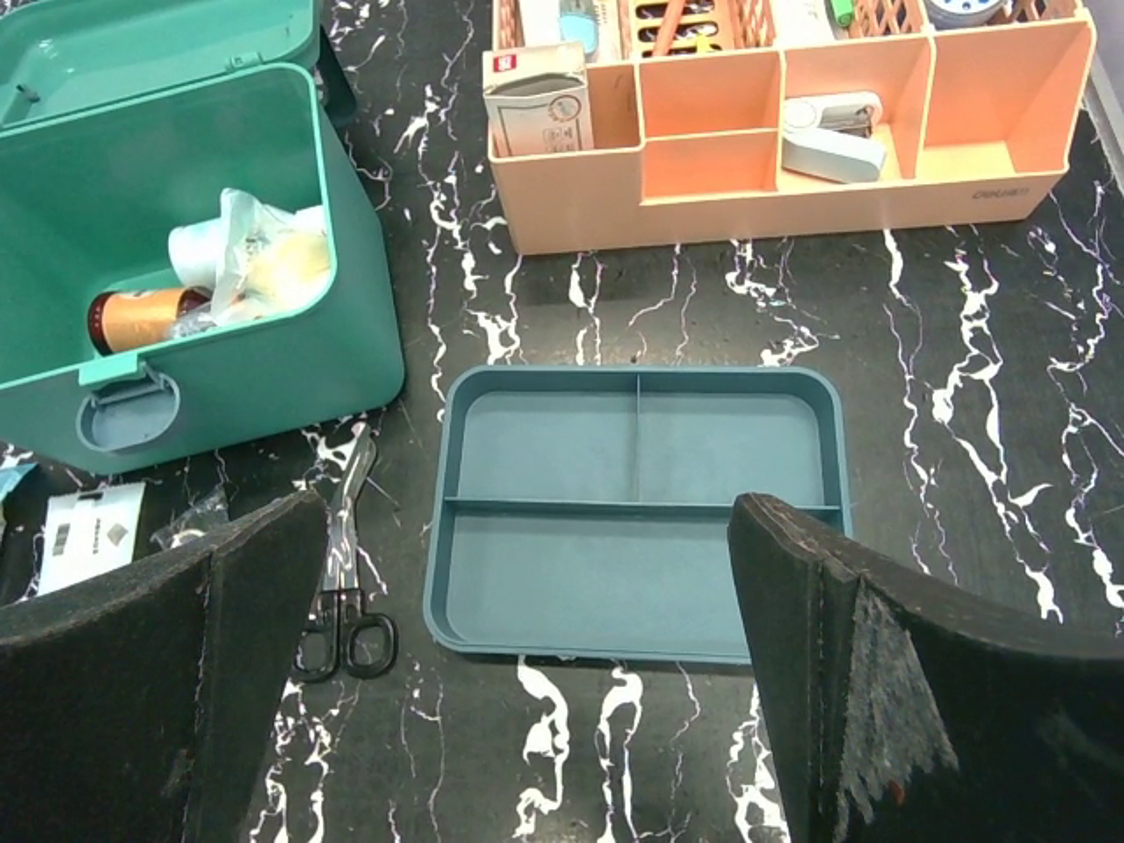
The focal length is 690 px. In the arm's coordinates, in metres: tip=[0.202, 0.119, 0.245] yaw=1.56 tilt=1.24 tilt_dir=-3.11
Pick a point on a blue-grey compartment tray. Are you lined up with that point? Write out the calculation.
Blue-grey compartment tray: at (590, 483)
Spot straight below the gripper: (600, 614)
Gap right in the image ≈ -0.004 m
Gap up in the image ≈ 0.072 m
Image right, in the arm's axes = (cos(yaw), sin(yaw)) = (cos(1.56), sin(1.56)) = (0.011, 1.000)
Image up, in the arm's axes = (-sin(yaw), cos(yaw)) = (-1.000, 0.011)
Move = gap right × image right + gap up × image up = -0.004 × (0.011, 1.000) + 0.072 × (-1.000, 0.011) = (-0.072, -0.003) m
Target = tip + move = (0.202, 0.119) + (-0.072, -0.003) = (0.130, 0.116) m
Length of the move = √((-0.072)² + (-0.003)²) = 0.072 m
Lined up (within 0.02 m)? 0.072 ≥ 0.02, so no
